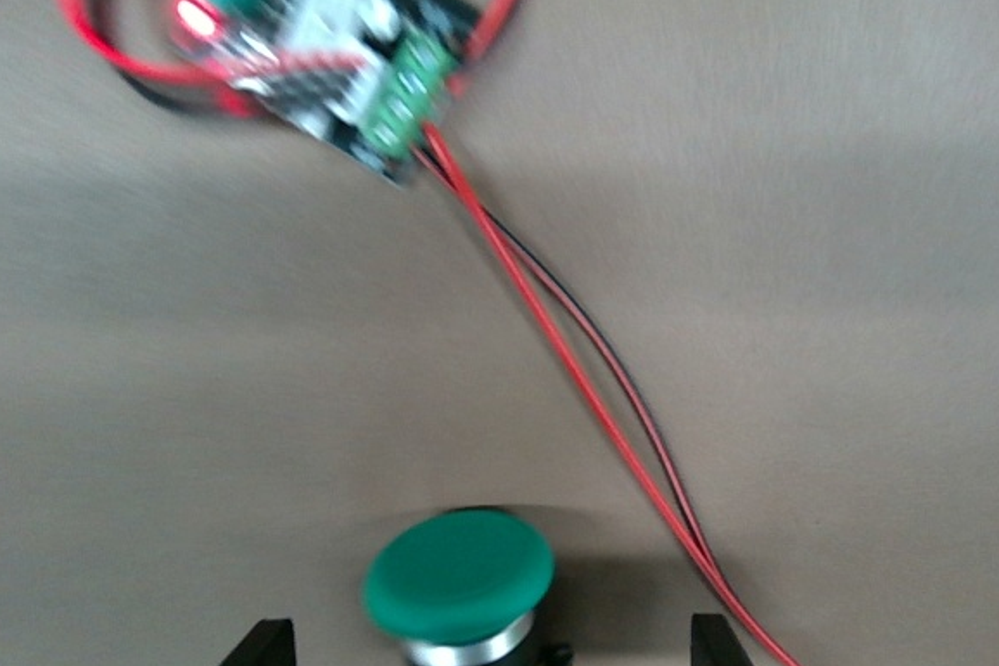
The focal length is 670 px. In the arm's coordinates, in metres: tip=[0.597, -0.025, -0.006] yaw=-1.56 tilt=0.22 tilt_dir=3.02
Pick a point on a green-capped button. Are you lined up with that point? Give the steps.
Green-capped button: at (462, 576)
Going straight down, the gripper lands at: (497, 631)
Error right in the picture ≈ -0.004 m
Error up in the picture ≈ 0.029 m
Picture right, in the arm's axes = (cos(yaw), sin(yaw)) = (cos(-1.56), sin(-1.56)) = (0.011, -1.000)
Picture up, in the arm's axes = (-sin(yaw), cos(yaw)) = (1.000, 0.011)
Move = error right × picture right + error up × picture up = -0.004 × (0.011, -1.000) + 0.029 × (1.000, 0.011) = (0.029, 0.004) m
Goal = tip + move = (0.597, -0.025) + (0.029, 0.004) = (0.626, -0.021) m
Distance to move = √(0.029² + 0.004²) = 0.029 m
Lined up (within 0.02 m)? 0.029 ≥ 0.02, so no
